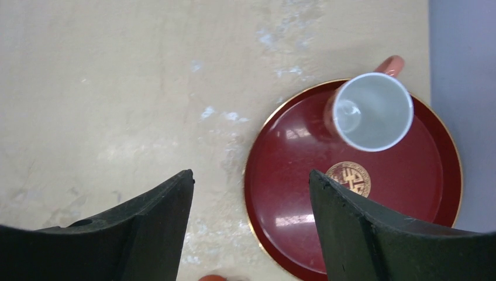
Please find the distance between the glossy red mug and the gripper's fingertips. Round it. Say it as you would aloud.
twenty-five centimetres
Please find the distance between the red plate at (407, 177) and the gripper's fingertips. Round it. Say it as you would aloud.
thirty-two centimetres
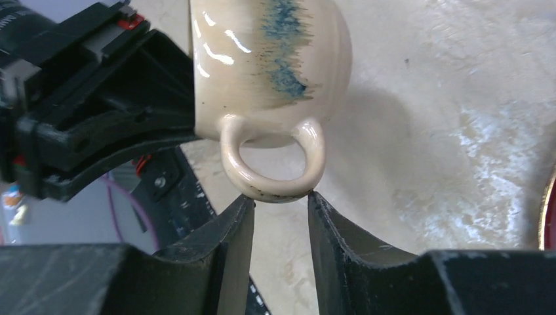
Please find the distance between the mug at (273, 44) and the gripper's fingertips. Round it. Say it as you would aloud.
eight centimetres
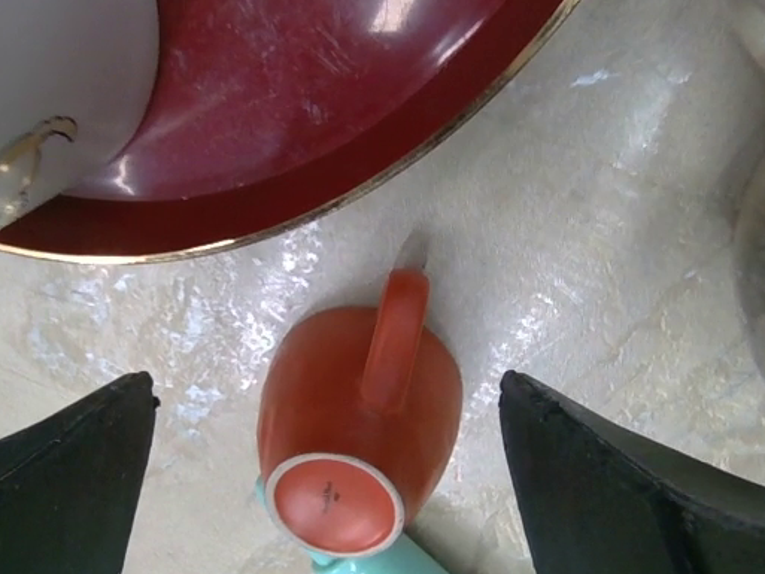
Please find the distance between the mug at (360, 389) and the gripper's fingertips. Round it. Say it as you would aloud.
three centimetres
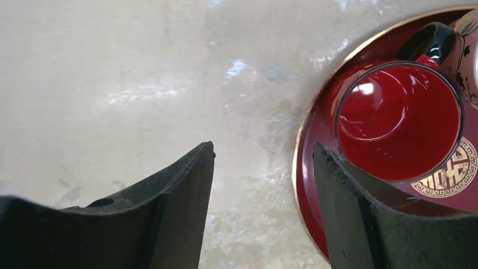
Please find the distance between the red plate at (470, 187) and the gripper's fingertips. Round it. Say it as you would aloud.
twenty-six centimetres
